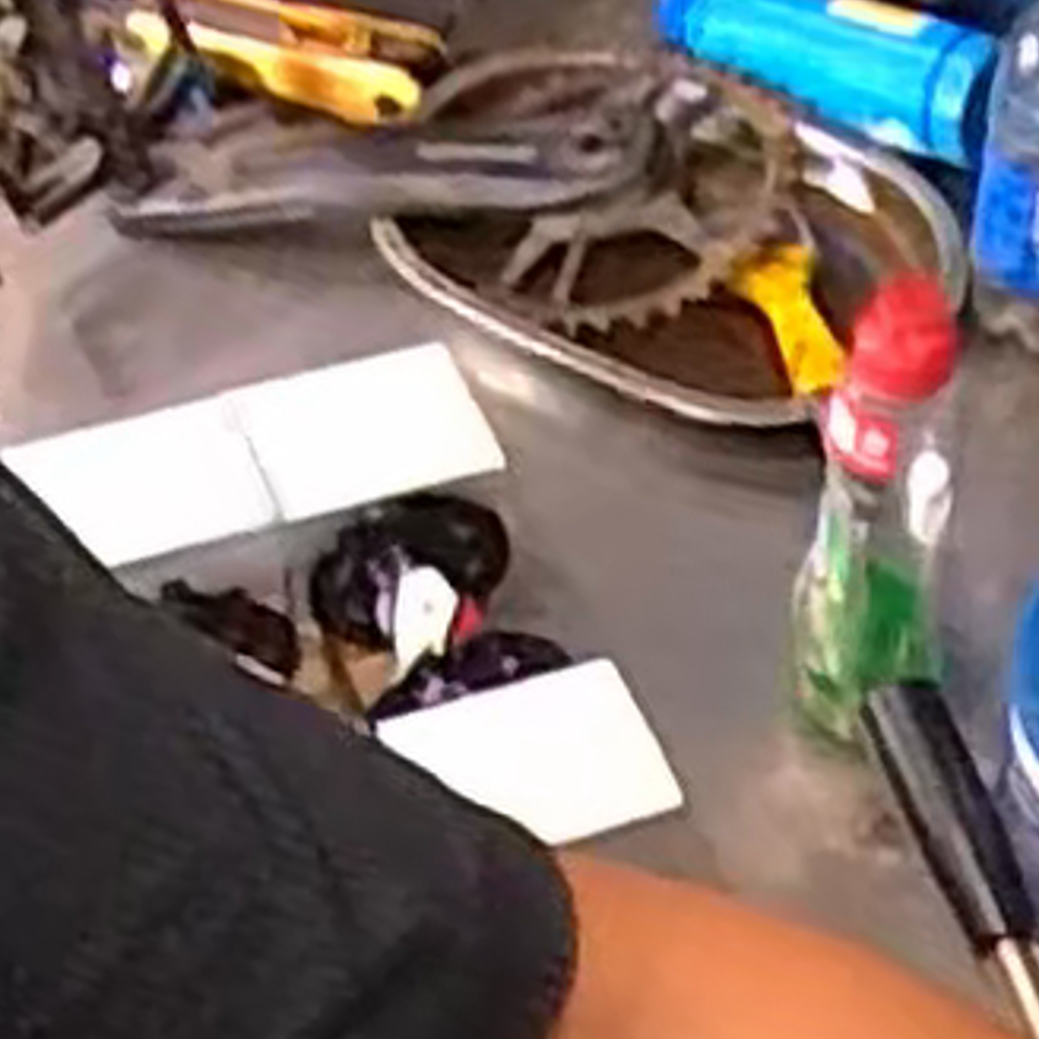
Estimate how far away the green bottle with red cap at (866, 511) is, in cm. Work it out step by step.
Edge pixels: (890, 278), (851, 752)
Real size ≈ 14.6 cm
Size in pixels = √((890 - 851)² + (752 - 278)²) = 476 px
Focal length ≈ 2360 px
Distance from the camera = focal length · real size / size in pixels = 2360 · 14.6 / 476 = 72.4 cm
